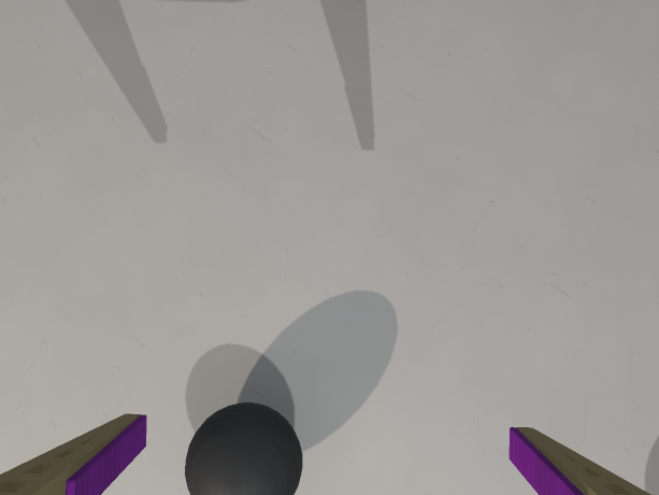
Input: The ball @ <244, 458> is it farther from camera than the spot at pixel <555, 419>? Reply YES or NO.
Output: NO.
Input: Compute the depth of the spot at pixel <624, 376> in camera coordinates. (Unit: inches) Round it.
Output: Roughly 11 in.
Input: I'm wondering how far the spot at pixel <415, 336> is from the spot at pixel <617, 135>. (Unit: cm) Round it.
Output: Roughly 15 cm.
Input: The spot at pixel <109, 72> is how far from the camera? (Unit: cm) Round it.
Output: Roughly 28 cm.
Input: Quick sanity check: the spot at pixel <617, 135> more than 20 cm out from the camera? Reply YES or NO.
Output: YES.
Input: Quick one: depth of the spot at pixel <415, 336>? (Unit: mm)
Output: Roughly 279 mm.
